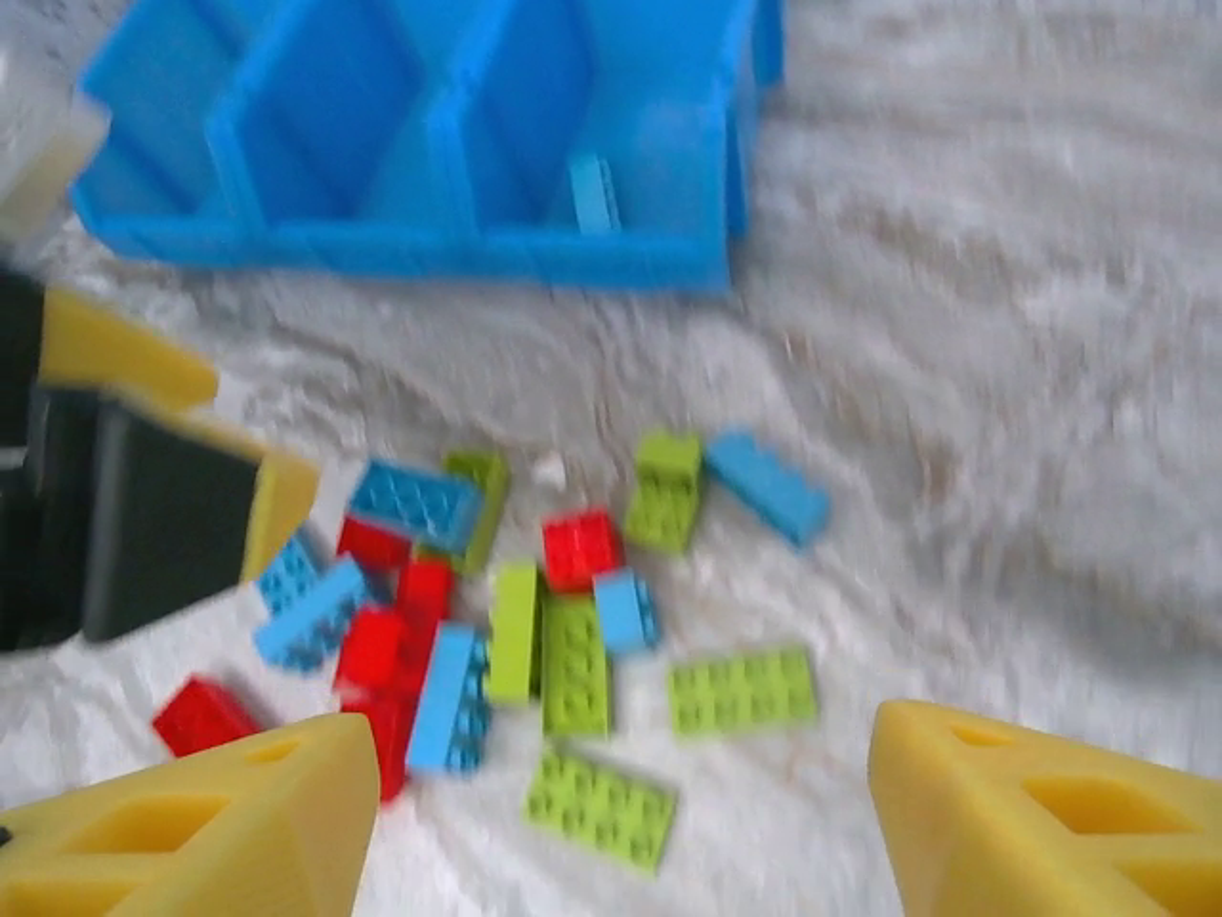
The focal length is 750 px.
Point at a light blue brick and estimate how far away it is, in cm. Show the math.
Location: (749, 469)
Edge pixels: (714, 440), (823, 530)
Apparent span = √((823 - 714)² + (530 - 440)²) = 141 px
True span ≈ 6.6 cm
Depth = focal length · true span / apparent span = 750 · 6.6 / 141 = 35.1 cm
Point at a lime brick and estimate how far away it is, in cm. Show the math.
Location: (617, 812)
Edge pixels: (535, 781), (666, 833)
Apparent span = √((666 - 535)² + (833 - 781)²) = 141 px
True span ≈ 6.2 cm
Depth = focal length · true span / apparent span = 750 · 6.2 / 141 = 33.0 cm
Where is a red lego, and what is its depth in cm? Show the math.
Location: (583, 549)
Edge pixels: (544, 561), (620, 543)
Apparent span = √((620 - 544)² + (561 - 543)²) = 78 px
True span ≈ 3.7 cm
Depth = focal length · true span / apparent span = 750 · 3.7 / 78 = 35.6 cm
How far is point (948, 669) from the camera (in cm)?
32.4
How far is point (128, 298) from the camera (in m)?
0.568
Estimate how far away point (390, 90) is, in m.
0.566
